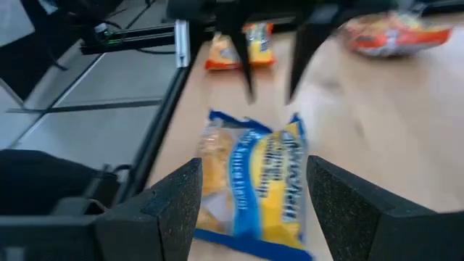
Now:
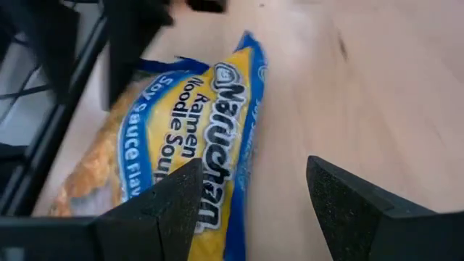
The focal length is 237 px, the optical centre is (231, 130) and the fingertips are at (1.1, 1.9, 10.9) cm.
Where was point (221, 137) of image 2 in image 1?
[295, 170]
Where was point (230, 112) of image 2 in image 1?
[297, 157]
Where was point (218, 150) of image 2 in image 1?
[294, 177]
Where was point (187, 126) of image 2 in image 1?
[275, 163]
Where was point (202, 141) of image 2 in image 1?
[285, 172]
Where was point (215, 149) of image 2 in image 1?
[292, 177]
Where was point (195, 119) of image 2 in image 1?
[279, 160]
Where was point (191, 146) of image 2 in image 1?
[278, 174]
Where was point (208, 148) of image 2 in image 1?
[288, 176]
